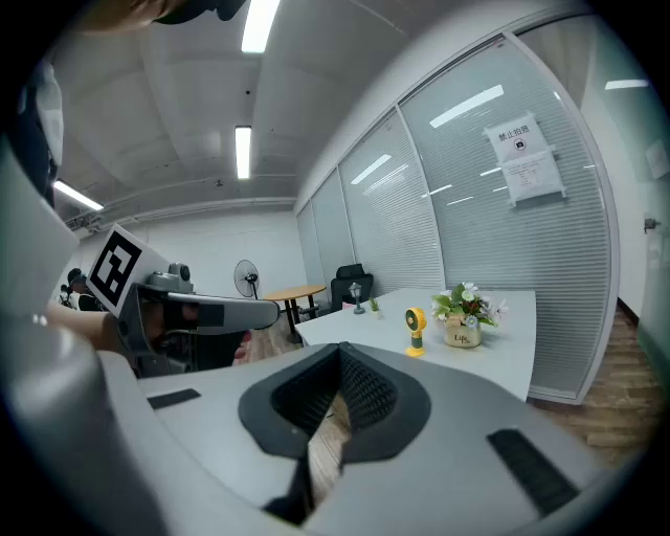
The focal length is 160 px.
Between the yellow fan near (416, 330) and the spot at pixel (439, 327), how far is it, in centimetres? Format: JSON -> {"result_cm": 9.9}
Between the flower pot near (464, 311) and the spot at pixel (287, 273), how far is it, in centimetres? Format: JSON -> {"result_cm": 373.8}
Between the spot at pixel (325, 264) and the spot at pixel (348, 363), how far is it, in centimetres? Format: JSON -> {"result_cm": 269.3}
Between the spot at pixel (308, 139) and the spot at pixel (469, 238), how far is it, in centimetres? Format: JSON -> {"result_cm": 322.5}
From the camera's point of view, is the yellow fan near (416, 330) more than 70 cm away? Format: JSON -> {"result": false}
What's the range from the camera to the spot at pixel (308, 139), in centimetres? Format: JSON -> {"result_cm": 259.6}
